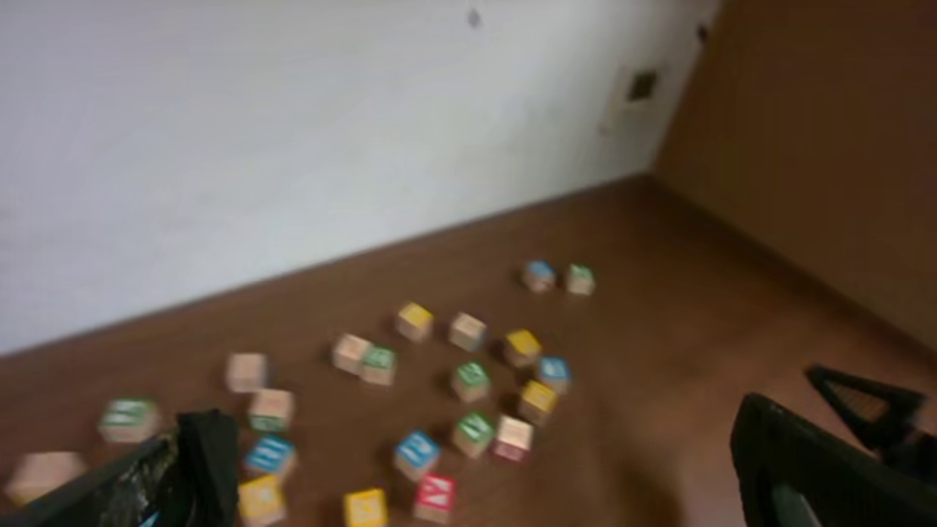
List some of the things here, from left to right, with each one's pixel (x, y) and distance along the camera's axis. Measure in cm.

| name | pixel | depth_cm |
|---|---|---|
| wooden alphabet block | [37, 475] | 39.9 |
| wooden alphabet block | [126, 420] | 44.6 |
| wooden alphabet block | [246, 372] | 50.8 |
| wooden alphabet block | [270, 410] | 47.9 |
| wooden alphabet block | [275, 456] | 44.5 |
| wooden alphabet block | [349, 352] | 55.1 |
| wooden alphabet block | [379, 363] | 54.5 |
| wooden alphabet block | [415, 322] | 60.4 |
| wooden alphabet block | [417, 453] | 46.9 |
| wooden alphabet block | [434, 502] | 43.6 |
| wooden alphabet block | [467, 331] | 60.4 |
| wooden alphabet block | [470, 382] | 54.7 |
| wooden alphabet block | [473, 435] | 49.5 |
| wooden alphabet block | [514, 436] | 50.1 |
| wooden alphabet block | [523, 349] | 59.8 |
| wooden alphabet block | [538, 400] | 54.1 |
| wooden alphabet block | [539, 275] | 72.2 |
| wooden alphabet block | [580, 278] | 72.9 |

